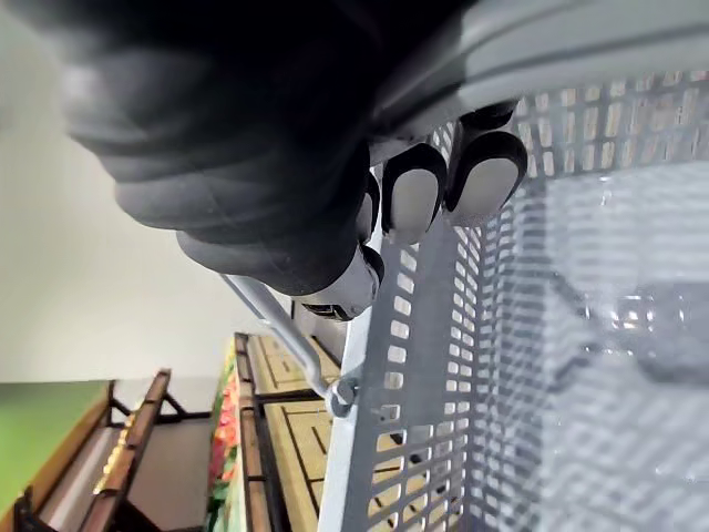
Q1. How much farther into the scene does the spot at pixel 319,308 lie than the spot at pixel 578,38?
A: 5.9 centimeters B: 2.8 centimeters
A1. A

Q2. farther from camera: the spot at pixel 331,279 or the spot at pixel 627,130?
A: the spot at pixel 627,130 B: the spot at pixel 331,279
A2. A

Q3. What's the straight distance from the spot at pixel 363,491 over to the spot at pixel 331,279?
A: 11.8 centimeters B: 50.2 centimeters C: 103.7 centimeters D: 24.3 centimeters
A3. A

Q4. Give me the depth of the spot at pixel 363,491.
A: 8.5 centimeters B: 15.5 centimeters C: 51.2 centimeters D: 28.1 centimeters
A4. B

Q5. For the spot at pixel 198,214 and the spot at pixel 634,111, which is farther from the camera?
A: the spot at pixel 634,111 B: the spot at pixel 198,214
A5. A

